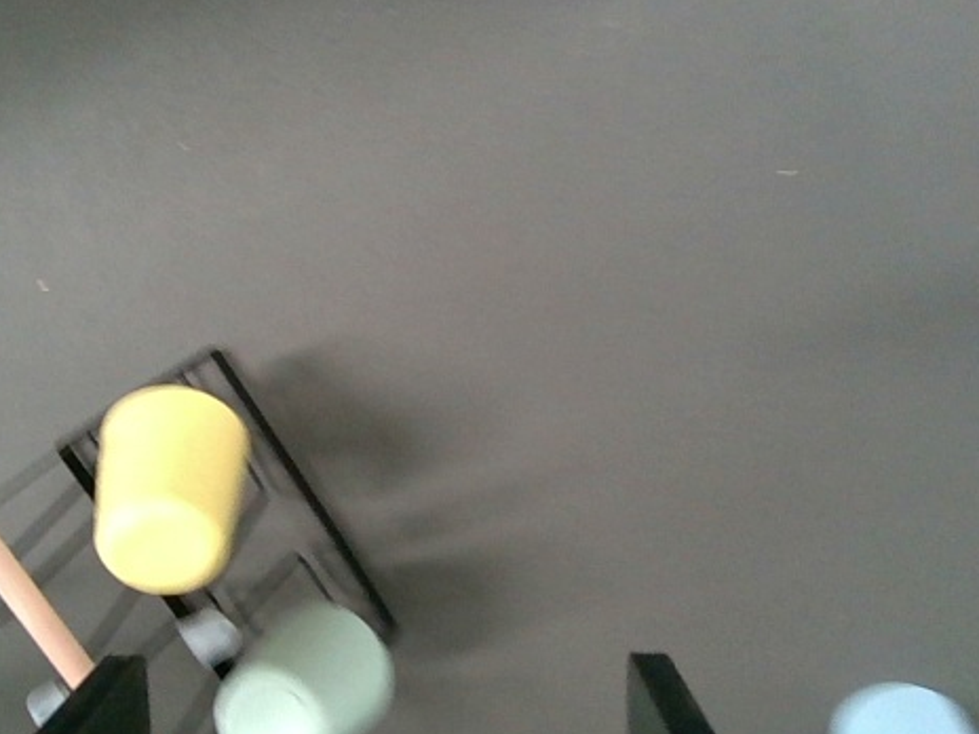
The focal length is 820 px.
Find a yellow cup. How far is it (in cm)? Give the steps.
Pixel: (174, 443)
Endpoints: (162, 594), (178, 386)
Apparent span = √((178 - 162)² + (594 - 386)²) = 209 px
Actual span ≈ 9.7 cm
Distance = focal length × actual span / apparent span = 820 × 9.7 / 209 = 38.1 cm
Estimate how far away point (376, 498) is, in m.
0.523
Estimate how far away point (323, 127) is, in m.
0.456
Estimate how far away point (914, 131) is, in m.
0.423
